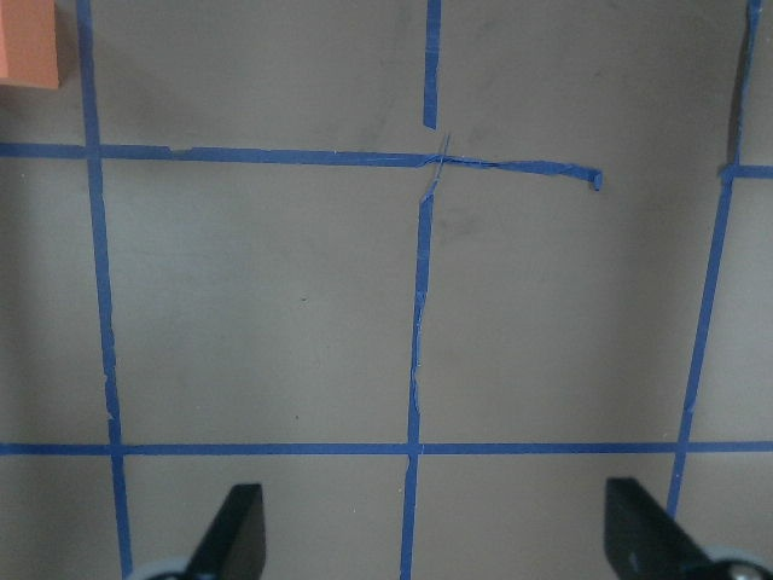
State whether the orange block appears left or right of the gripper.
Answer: Left.
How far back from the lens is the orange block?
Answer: The orange block sits about 35.5 centimeters away.
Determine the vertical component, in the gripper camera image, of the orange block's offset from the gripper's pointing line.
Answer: 20.4 centimeters up.
